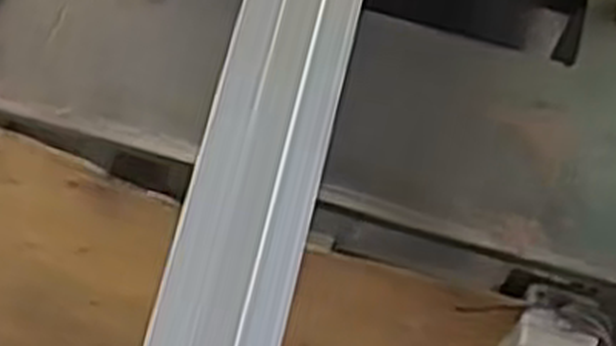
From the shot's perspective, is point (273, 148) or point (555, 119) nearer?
point (273, 148)

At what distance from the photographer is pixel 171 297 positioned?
2.107 ft

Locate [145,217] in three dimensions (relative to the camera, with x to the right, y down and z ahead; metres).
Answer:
(-0.115, 0.032, 0.769)

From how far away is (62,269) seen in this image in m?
0.89

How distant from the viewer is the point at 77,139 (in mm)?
736

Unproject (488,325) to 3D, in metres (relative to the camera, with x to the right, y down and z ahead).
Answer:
(0.130, 0.110, 0.784)

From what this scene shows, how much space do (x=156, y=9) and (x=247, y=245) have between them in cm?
22.9

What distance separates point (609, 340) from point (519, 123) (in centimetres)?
16.6

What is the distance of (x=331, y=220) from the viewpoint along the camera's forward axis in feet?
4.91

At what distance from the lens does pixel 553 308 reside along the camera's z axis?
0.74 meters

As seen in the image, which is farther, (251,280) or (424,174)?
(424,174)

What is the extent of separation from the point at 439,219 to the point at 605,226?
0.12m

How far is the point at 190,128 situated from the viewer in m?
0.75

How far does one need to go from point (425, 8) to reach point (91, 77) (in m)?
0.26

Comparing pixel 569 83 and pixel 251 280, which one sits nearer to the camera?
pixel 251 280

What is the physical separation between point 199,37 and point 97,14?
7.6 centimetres

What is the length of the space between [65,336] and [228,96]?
0.43m

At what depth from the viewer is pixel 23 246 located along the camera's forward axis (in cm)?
88.9

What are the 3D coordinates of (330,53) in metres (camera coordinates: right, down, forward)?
(0.015, -0.081, 0.741)

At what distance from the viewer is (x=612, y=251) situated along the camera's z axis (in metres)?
0.74

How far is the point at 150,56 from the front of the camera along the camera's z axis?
0.79 meters
